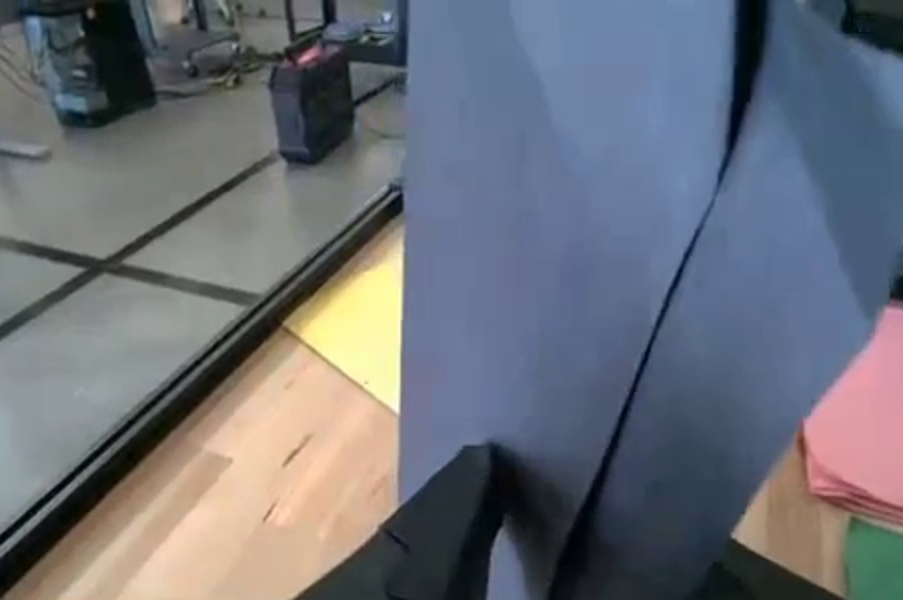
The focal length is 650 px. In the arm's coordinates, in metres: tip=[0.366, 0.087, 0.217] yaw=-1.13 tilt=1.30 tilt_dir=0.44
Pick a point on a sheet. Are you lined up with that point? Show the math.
Sheet: pixel (619, 283)
Spot straight below the gripper: (524, 479)
Error right in the picture ≈ 0.008 m
Error up in the picture ≈ -0.011 m, after correcting for the viewing angle (in raw pixels, the point is above the landing spot)
Picture right, in the arm's axes = (cos(yaw), sin(yaw)) = (cos(-1.13), sin(-1.13)) = (0.427, -0.904)
Picture up, in the arm's axes = (-sin(yaw), cos(yaw)) = (0.904, 0.427)
Move = error right * picture right + error up * picture up = 0.008 * (0.427, -0.904) + (-0.011) * (0.904, 0.427) = (-0.007, -0.012) m
New position = tip + move = (0.366, 0.087) + (-0.007, -0.012) = (0.359, 0.075) m
Length of the move = sqrt((-0.007)^2 + (-0.012)^2) = 0.014 m
Lined up (within 0.02 m)? 0.014 < 0.02, so yes
